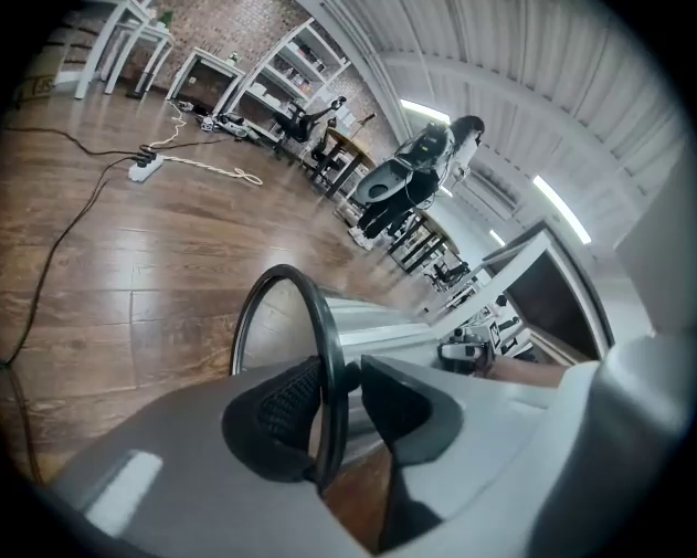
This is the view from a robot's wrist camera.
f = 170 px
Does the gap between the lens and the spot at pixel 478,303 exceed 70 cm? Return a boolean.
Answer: false
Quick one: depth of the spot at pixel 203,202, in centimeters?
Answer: 39.8 cm
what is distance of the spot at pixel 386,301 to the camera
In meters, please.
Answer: 0.895 m
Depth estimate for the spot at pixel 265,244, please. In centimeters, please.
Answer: 50.1 cm
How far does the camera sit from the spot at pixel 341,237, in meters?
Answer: 1.154 m
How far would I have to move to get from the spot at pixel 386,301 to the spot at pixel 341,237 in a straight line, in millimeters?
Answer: 554 mm
